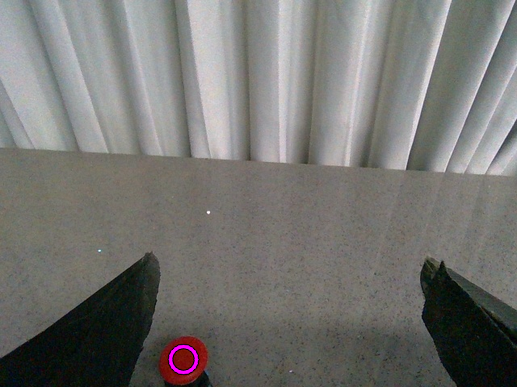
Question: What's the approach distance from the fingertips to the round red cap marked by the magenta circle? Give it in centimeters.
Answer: Approximately 7.6 cm.

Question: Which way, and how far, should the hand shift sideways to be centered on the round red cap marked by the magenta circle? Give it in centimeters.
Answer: Left by 6.7 cm.

